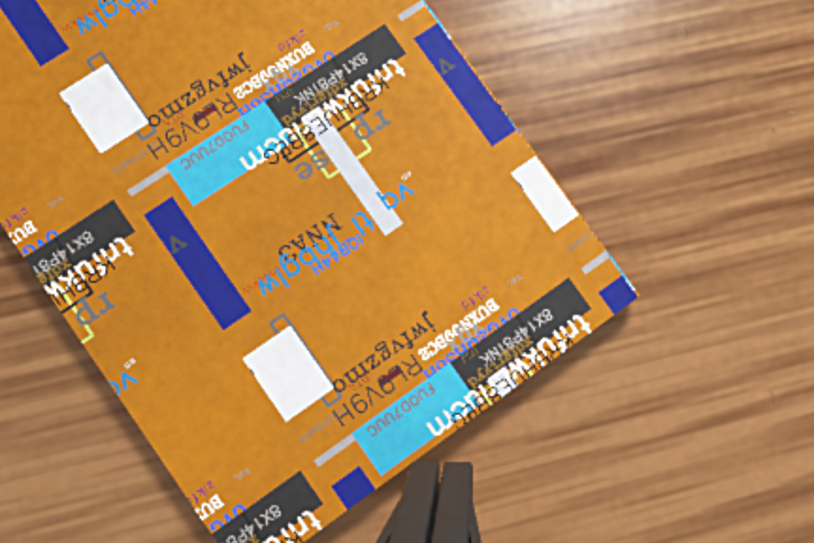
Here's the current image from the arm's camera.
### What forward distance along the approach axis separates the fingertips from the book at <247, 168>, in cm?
~8.6cm

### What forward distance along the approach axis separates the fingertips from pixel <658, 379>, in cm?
~8.3cm

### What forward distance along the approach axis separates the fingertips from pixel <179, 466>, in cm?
~5.7cm

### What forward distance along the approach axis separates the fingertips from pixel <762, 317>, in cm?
~9.2cm

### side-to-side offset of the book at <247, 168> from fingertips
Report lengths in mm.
76mm left

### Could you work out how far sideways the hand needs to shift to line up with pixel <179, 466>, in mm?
95mm left

